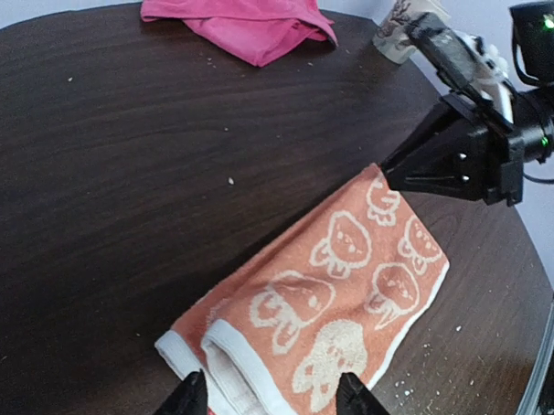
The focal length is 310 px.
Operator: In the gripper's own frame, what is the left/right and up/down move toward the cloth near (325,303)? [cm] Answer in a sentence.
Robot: The sideways and vertical offset from the gripper's axis to the cloth near (325,303) is 3.5 cm to the right and 4.0 cm down.
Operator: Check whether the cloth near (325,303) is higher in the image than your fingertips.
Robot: Yes.
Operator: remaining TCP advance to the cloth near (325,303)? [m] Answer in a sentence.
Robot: The approach-axis offset between the TCP and the cloth near (325,303) is 0.097 m.
